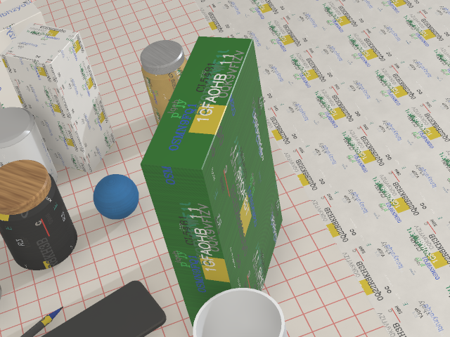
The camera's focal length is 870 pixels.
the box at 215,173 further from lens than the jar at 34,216 no
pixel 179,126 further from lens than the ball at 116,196 no
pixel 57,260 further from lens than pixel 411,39 no
